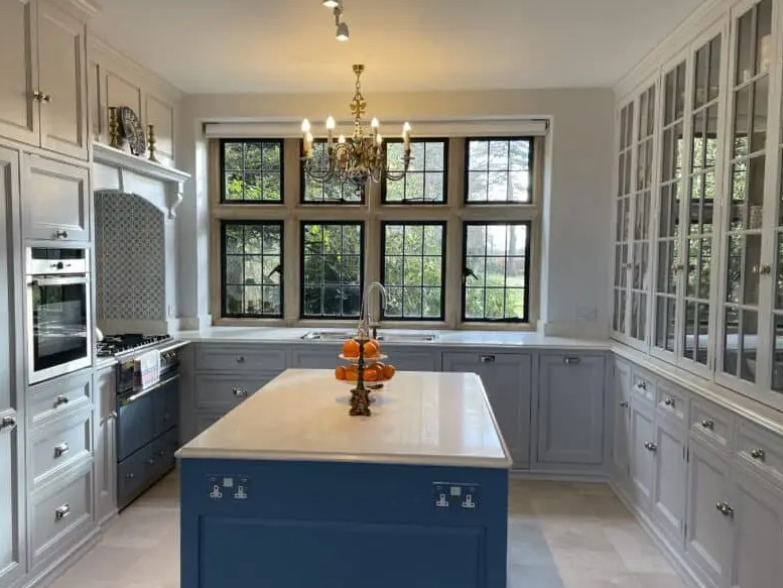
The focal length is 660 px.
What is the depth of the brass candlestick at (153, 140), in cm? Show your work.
Edge pixels: (150, 124), (153, 162)
Real size ≈ 25.5 cm
Size in the image = √((153 - 150)² + (162 - 124)²) = 38 px
Distance from the camera = focal length × real size / size in the image = 660 × 25.5 / 38 = 442.9 cm
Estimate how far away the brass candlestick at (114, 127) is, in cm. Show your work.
Edge pixels: (113, 106), (116, 148)
Real size ≈ 25.3 cm
Size in the image = √((116 - 113)² + (148 - 106)²) = 42 px
Distance from the camera = focal length × real size / size in the image = 660 × 25.3 / 42 = 397.6 cm
